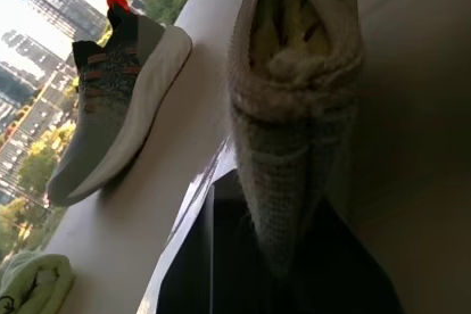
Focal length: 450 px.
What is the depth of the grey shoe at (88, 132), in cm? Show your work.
Real span ≈ 23.0 cm
Opposite edges: (53, 202), (147, 17)
Span in pixels = √((147 - 53)² + (202 - 17)²) = 208 px
Depth = focal length × real span / span in pixels = 450 × 23.0 / 208 = 49.8 cm
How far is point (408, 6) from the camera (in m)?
0.209
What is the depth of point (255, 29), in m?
0.067
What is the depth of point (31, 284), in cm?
38.4
